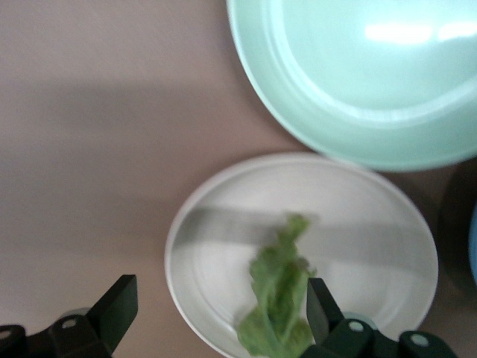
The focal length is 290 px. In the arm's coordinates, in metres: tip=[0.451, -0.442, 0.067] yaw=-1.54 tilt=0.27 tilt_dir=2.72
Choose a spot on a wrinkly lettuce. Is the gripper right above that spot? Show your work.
Wrinkly lettuce: at (273, 331)
Going straight down, the gripper lands at: (237, 233)
Offset right in the picture ≈ 0.030 m
Offset up in the picture ≈ -0.060 m
Picture right, in the arm's axes = (cos(yaw), sin(yaw)) = (cos(-1.54), sin(-1.54)) = (0.031, -1.000)
Picture up, in the arm's axes = (-sin(yaw), cos(yaw)) = (1.000, 0.031)
Move = offset right × picture right + offset up × picture up = 0.030 × (0.031, -1.000) + (-0.060) × (1.000, 0.031) = (-0.059, -0.032) m
Target = tip + move = (0.451, -0.442) + (-0.059, -0.032) = (0.392, -0.474) m
Length of the move = √((-0.059)² + (-0.032)²) = 0.067 m
Lined up (within 0.02 m)? 0.067 ≥ 0.02, so no
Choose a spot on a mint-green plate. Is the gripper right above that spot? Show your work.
Mint-green plate: at (370, 81)
Going straight down, the gripper lands at: (237, 233)
Offset right in the picture ≈ 0.086 m
Offset up in the picture ≈ 0.111 m
Picture right, in the arm's axes = (cos(yaw), sin(yaw)) = (cos(-1.54), sin(-1.54)) = (0.031, -1.000)
Picture up, in the arm's axes = (-sin(yaw), cos(yaw)) = (1.000, 0.031)
Move = offset right × picture right + offset up × picture up = 0.086 × (0.031, -1.000) + 0.111 × (1.000, 0.031) = (0.114, -0.083) m
Target = tip + move = (0.451, -0.442) + (0.114, -0.083) = (0.565, -0.525) m
Length of the move = √(0.114² + (-0.083)²) = 0.141 m
Lined up (within 0.02 m)? 0.141 ≥ 0.02, so no
